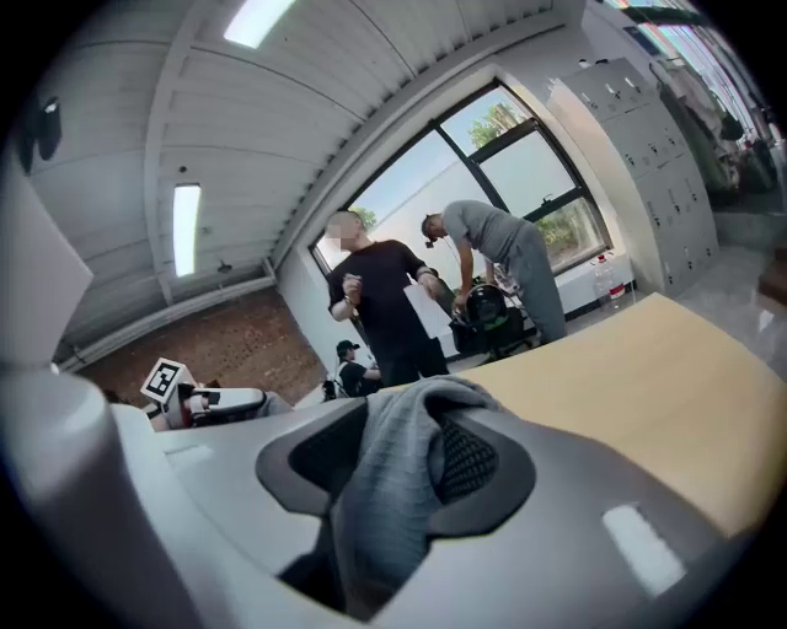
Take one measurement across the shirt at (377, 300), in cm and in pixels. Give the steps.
Real size ≈ 61.2 cm
Opposite edges: (375, 244), (381, 360)
Size in the image = √((381 - 375)² + (360 - 244)²) = 116 px
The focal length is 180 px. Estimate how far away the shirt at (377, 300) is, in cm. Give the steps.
Depth = focal length × real size / size in the image = 180 × 61.2 / 116 = 95.0 cm
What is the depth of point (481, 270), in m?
1.950
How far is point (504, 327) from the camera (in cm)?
125.2
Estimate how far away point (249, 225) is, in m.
1.853
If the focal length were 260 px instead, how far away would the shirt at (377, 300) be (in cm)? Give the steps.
Depth = focal length × real size / size in the image = 260 × 61.2 / 116 = 137.2 cm
